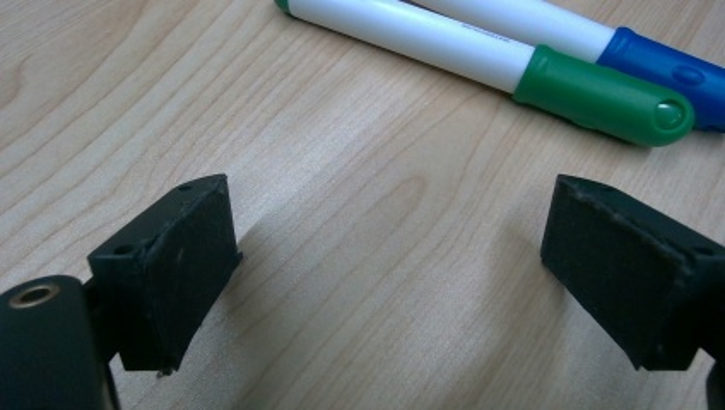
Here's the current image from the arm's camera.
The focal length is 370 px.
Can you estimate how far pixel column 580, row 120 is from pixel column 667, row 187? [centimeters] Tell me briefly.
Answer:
Just about 3.2 cm.
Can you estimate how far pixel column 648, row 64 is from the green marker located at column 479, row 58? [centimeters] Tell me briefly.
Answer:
Just about 4.9 cm.
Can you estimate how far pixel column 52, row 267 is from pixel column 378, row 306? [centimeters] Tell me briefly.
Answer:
Just about 8.8 cm.
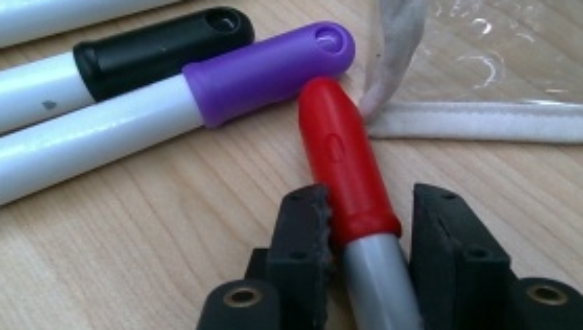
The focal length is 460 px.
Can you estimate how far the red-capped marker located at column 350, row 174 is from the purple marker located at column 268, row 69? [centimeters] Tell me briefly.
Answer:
Just about 4.8 cm.
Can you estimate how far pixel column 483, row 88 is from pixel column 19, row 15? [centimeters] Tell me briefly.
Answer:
Just about 13.5 cm.
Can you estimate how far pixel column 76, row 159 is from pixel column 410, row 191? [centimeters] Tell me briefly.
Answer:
Just about 8.6 cm.
